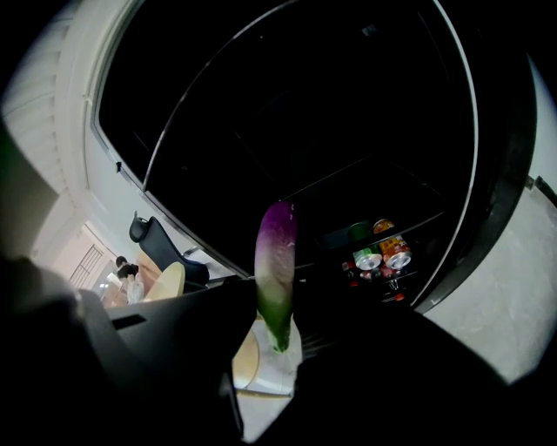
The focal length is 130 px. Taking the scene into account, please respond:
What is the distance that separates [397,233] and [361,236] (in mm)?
194

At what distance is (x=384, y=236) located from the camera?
12.2 centimetres

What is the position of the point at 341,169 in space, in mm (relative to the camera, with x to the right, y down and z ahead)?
(148, -111, 269)

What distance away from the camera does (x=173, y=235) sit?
1272mm

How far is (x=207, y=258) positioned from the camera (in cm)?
113.7

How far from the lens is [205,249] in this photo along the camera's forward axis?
195mm

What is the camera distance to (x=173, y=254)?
2.880ft

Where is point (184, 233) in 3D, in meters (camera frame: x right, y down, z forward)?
(-0.140, 0.023, 0.177)

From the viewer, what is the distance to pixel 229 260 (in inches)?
8.19

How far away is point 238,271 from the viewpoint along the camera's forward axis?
22.7 centimetres

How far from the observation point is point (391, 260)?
0.718ft

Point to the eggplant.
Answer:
(275, 269)
